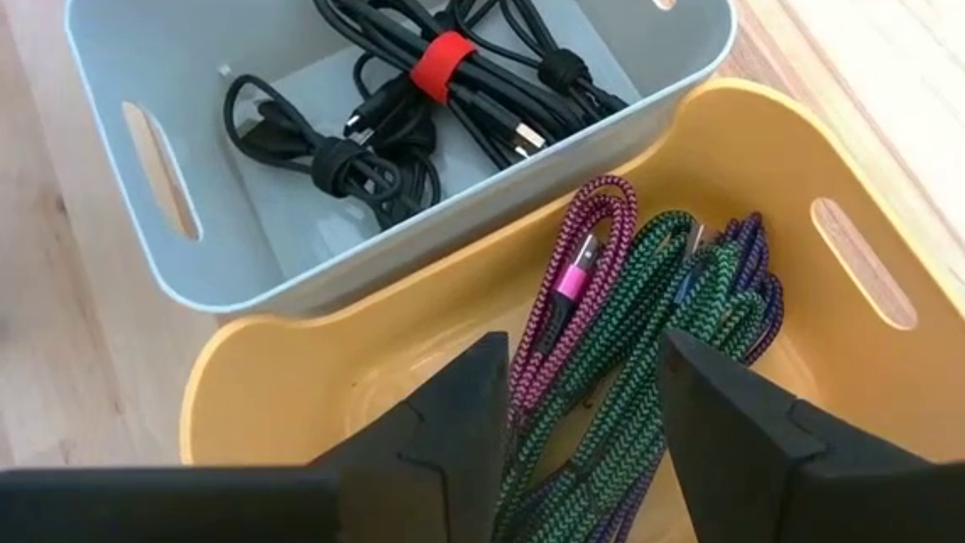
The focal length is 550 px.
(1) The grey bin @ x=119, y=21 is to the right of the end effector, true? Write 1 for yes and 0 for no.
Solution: 0
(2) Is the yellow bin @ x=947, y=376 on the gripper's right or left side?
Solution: Right.
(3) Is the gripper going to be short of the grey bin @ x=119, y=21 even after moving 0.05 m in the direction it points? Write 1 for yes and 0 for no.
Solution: 1
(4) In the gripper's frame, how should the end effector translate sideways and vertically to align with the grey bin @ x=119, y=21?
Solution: Left 15.7 cm, up 6.7 cm.
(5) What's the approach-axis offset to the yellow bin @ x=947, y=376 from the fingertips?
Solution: 3.8 cm.
